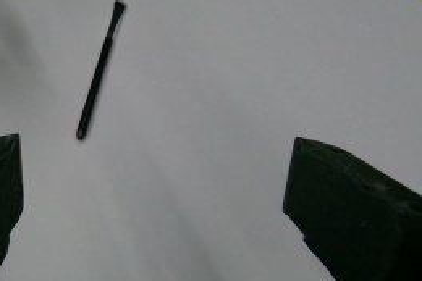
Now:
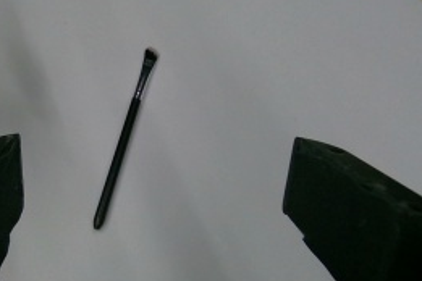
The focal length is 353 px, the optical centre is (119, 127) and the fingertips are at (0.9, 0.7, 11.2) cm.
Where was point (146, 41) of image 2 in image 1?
out of view
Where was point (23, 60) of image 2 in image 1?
[6, 21]
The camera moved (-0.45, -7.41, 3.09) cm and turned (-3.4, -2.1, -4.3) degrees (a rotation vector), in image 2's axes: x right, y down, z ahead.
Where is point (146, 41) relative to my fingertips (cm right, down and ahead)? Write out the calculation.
In image 1: out of view, so can't triangulate
Depth by eye ≈ 30.8 cm
Right of the camera = (x - centre x) · depth / focal length = (146 - 119) · 30.8 / 353 = 2.4 cm
Down from the camera = (y - centre y) · depth / focal length = (41 - 127) · 30.8 / 353 = -7.5 cm
Offset = (right, down, depth) - fingertips = (2.4, -7.5, 30.8) - (0.9, 0.7, 11.2) = (1.5, -8.2, 19.6) cm
Is that point where the fingertips would close? no
